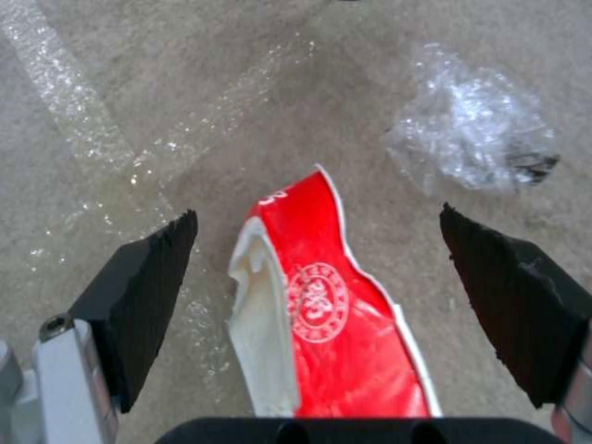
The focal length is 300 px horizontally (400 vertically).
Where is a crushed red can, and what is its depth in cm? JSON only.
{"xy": [324, 341], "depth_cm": 17.7}
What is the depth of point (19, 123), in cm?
28.2
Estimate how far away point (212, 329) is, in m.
0.214
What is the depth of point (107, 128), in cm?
28.2
